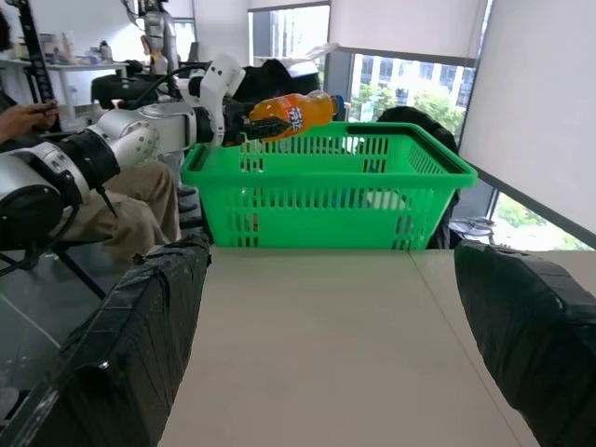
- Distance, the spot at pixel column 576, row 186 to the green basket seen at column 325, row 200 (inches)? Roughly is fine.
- The distance is about 24 inches.
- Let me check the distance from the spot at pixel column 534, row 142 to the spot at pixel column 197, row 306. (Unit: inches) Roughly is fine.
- That's roughly 39 inches.
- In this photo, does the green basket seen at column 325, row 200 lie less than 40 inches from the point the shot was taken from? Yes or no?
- yes
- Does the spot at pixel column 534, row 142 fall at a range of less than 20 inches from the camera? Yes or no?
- no
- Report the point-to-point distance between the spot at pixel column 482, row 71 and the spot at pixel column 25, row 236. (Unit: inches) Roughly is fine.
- I get 43 inches.
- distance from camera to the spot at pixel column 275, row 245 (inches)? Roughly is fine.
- It's 22 inches away.
